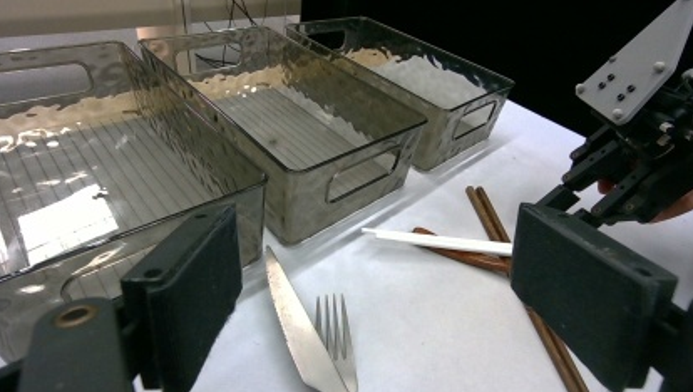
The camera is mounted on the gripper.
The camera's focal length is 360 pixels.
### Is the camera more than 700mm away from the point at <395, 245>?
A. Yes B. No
B

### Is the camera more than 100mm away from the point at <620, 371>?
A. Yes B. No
B

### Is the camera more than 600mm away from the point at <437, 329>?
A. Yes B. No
B

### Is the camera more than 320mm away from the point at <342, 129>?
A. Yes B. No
A

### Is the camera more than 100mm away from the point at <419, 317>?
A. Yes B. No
A

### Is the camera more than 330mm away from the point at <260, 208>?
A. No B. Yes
A

